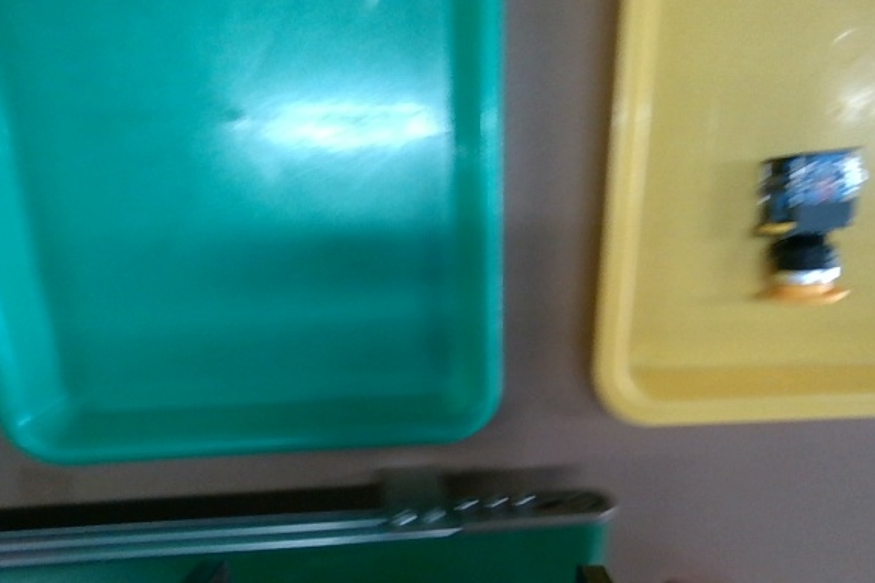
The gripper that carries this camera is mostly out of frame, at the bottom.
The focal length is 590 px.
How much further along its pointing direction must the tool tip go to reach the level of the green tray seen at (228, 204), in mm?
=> approximately 145 mm
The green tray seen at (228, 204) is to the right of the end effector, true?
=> no
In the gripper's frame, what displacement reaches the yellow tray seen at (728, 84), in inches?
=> 6.2 in to the right / 7.4 in up / 6.2 in forward
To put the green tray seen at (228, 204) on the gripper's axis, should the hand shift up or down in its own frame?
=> up
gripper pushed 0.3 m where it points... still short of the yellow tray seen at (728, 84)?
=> no
